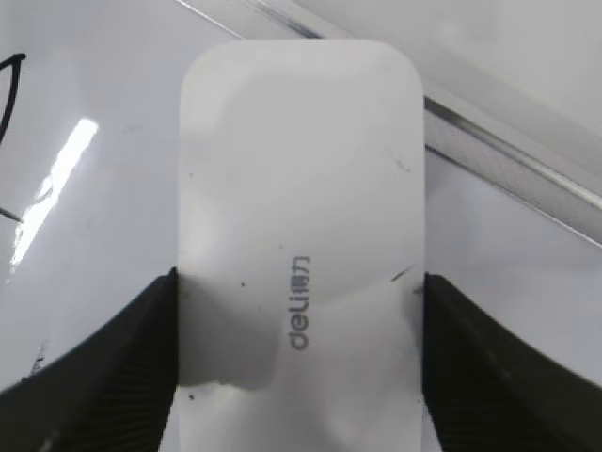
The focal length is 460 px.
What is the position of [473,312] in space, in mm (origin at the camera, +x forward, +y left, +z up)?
(97, -35, -21)

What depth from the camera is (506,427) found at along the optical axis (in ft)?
0.24

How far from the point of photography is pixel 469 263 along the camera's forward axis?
5.76 inches

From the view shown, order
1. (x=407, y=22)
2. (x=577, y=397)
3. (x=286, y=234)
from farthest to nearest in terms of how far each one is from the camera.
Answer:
(x=407, y=22), (x=286, y=234), (x=577, y=397)

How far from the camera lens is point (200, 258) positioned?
112mm

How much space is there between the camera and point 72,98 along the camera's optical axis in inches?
6.05

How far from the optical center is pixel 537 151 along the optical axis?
0.466ft

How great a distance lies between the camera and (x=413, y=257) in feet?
0.36

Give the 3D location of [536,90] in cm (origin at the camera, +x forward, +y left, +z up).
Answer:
(14.1, -7.1, 3.6)

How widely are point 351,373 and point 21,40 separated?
0.15 metres

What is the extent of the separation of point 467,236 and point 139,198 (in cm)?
10.7

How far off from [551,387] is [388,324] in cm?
4.2

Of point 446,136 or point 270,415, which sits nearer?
point 270,415

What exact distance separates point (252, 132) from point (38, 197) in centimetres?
9.1

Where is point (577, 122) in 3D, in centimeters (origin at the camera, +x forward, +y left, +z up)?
(14.2, -8.3, 2.6)

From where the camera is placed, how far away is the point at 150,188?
15.4 centimetres

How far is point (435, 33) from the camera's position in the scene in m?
0.14

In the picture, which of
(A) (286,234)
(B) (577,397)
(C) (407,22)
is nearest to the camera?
(B) (577,397)

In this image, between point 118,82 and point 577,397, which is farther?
point 118,82

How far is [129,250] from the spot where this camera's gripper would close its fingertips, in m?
0.07

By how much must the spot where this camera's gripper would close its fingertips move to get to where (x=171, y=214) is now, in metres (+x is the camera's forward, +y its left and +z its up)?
(0.033, 0.043, 0.024)

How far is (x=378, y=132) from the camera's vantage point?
0.11 m

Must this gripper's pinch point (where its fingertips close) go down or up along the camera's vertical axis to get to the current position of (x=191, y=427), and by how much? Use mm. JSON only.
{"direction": "down", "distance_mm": 28}

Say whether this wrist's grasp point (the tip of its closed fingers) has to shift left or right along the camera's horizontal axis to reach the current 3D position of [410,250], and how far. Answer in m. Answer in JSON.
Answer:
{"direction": "right", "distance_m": 0.027}

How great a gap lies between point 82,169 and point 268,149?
0.258ft

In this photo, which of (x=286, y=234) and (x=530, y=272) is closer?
(x=286, y=234)
